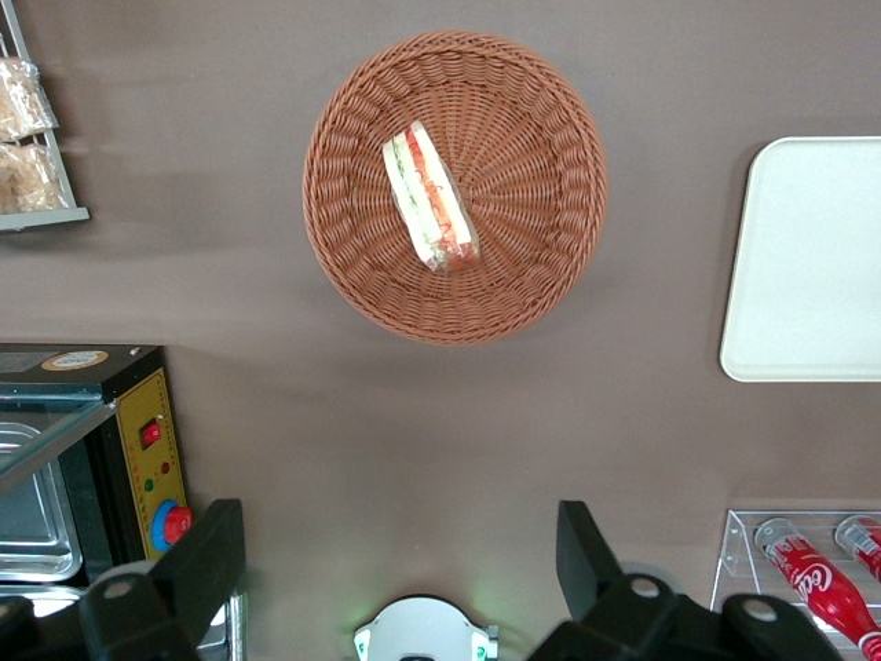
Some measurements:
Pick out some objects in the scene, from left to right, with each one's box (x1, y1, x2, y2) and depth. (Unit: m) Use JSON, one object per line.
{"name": "metal tray", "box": [0, 461, 83, 583], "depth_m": 0.592}
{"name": "metal tray", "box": [0, 585, 246, 661], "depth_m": 0.694}
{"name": "black yellow toaster oven", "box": [0, 344, 191, 587], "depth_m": 0.526}
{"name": "round wicker basket", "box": [303, 32, 607, 344], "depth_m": 0.537}
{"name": "plastic wrapped bread", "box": [383, 121, 480, 271], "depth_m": 0.459}
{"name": "white rectangular tray", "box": [720, 138, 881, 381], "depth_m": 0.587}
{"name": "red soda bottle", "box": [754, 518, 881, 661], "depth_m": 0.565}

